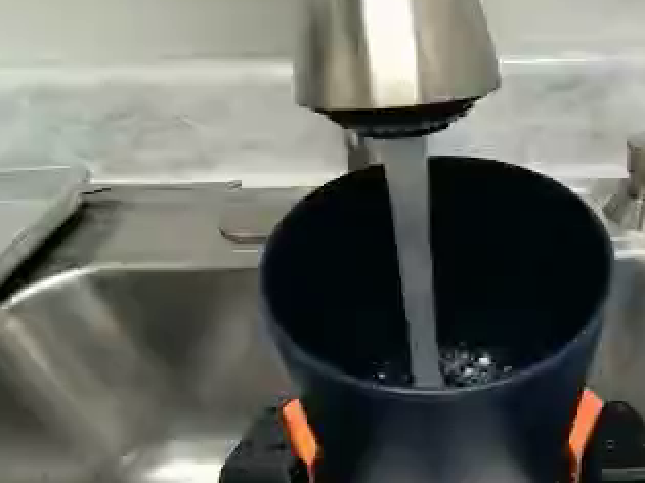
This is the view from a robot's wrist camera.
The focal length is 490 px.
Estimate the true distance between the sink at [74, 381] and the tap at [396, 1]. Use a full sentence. The direct distance between the sink at [74, 381] and the tap at [396, 1] works out to 41.4 centimetres.
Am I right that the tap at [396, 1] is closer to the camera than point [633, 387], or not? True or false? true
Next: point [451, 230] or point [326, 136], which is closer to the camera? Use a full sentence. Comparing how far point [451, 230] and point [326, 136] are from the camera, the nearer is point [451, 230].
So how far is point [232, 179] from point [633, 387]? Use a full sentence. Between point [232, 179] and point [633, 387], the distance is 39.5 centimetres.
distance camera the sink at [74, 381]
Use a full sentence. The sink at [74, 381] has a depth from the camera of 43.2 centimetres.
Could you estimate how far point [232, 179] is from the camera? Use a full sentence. In camera coordinates, point [232, 179] has a depth of 48.5 centimetres.
